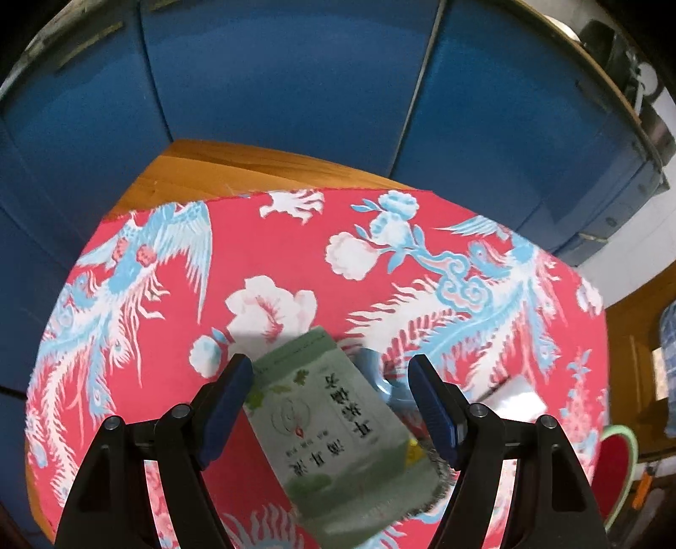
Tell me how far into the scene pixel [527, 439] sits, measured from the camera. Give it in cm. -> 6.0 centimetres
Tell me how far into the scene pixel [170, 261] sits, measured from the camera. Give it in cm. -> 17.0 centimetres
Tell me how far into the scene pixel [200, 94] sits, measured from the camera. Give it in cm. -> 25.2 centimetres
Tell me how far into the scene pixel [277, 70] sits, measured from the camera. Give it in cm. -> 24.6 centimetres
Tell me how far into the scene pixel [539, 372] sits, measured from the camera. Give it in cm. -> 15.3 centimetres
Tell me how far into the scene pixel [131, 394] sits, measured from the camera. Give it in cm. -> 12.7 centimetres
